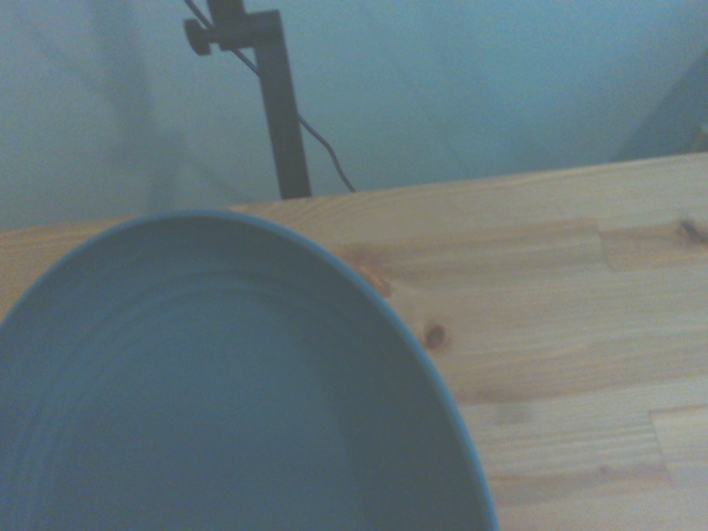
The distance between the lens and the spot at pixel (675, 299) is 44.6 cm.
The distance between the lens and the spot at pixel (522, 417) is 41.8 cm.
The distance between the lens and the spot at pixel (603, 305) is 44.7 cm.
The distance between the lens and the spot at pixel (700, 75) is 84.4 cm.
